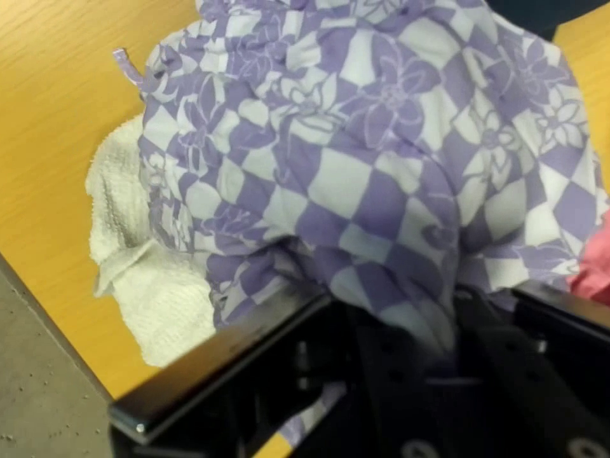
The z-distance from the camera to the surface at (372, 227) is 0.118 m.
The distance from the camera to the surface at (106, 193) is 0.322 m.
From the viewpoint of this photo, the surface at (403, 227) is 0.117 m away.
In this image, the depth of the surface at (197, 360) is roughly 0.098 m.
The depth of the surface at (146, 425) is 0.080 m.
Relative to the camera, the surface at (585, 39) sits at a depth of 0.337 m.
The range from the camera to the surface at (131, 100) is 0.356 m.
